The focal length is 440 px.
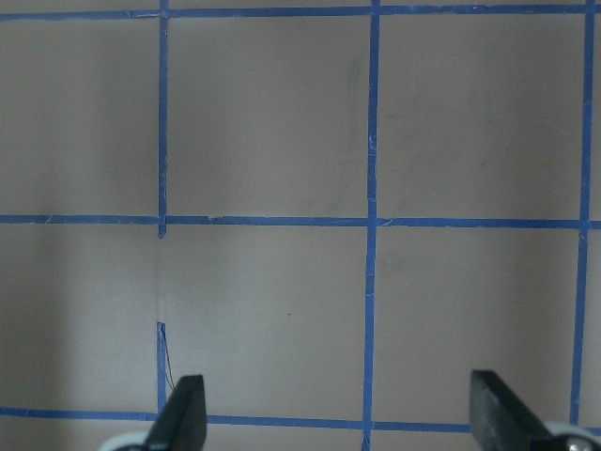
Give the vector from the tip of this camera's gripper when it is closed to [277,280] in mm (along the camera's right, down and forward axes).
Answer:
(-41, 7, 353)

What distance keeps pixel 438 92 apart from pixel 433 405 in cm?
36.1

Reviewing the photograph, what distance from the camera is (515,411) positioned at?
0.12m

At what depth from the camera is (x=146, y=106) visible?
20.11 inches

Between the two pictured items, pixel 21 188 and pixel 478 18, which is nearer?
pixel 478 18

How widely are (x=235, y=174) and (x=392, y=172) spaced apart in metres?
0.18

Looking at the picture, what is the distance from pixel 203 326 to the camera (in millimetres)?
520

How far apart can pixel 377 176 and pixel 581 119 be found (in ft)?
0.77

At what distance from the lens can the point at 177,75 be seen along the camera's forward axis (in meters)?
0.51

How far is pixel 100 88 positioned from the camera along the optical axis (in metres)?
0.51

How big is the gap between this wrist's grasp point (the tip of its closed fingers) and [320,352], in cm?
36.7

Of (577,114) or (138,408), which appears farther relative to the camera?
(138,408)

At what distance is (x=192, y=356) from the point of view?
0.52 meters

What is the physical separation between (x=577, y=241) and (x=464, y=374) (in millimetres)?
198

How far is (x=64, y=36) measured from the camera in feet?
1.68

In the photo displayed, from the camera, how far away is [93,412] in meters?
0.53

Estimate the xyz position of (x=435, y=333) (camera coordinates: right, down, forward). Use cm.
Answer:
(15.4, 12.5, 50.7)

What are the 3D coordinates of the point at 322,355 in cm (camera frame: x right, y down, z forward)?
(2.4, 15.3, 51.5)

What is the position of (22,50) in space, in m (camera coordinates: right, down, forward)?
(-0.333, -0.208, 0.515)

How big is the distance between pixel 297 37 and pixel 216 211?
0.22 meters

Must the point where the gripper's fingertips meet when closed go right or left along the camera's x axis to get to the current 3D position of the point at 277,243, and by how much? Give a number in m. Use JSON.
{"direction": "left", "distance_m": 0.041}

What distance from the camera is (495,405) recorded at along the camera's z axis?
125 mm

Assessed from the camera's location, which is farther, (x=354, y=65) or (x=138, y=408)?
(x=138, y=408)

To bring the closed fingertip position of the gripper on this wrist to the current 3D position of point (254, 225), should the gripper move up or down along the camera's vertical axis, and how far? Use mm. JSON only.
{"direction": "up", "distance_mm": 57}

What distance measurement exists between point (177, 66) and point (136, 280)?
10.10 inches
